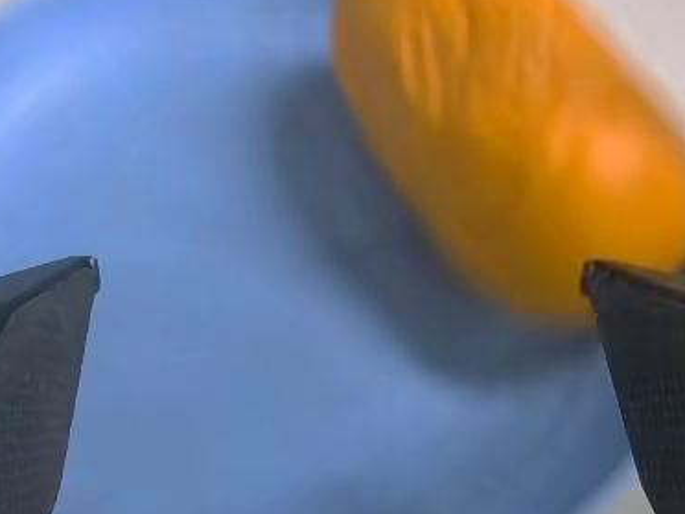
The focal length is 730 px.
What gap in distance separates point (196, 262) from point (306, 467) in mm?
59

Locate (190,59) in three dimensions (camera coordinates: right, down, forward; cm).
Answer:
(-4.6, -6.0, 21.7)

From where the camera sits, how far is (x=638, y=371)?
0.09 metres

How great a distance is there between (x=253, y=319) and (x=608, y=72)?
0.303ft

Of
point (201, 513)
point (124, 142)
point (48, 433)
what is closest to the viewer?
point (48, 433)

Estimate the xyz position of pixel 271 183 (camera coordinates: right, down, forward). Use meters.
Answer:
(-0.019, -0.020, 0.194)

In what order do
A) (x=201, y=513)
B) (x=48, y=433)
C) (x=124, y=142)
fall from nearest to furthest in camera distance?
(x=48, y=433) < (x=201, y=513) < (x=124, y=142)

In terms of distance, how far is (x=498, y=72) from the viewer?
14.8 cm

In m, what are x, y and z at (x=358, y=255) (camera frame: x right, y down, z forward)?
(0.004, -0.001, 0.181)

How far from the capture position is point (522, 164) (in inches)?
5.63

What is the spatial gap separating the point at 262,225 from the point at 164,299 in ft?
0.10

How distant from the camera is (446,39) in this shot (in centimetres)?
15.6

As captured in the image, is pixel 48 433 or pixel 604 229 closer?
pixel 48 433

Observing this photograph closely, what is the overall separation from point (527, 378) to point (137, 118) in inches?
4.97

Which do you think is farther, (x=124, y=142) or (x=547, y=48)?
(x=124, y=142)

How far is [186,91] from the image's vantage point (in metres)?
0.21

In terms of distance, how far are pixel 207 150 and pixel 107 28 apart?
2.23 inches

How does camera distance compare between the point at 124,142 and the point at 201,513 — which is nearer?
the point at 201,513

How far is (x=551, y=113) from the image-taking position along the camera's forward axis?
0.14m

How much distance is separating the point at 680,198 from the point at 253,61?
0.13m

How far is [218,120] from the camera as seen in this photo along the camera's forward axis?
0.20m

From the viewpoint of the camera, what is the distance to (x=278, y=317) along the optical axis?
170 mm

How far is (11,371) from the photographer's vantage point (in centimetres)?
7.1
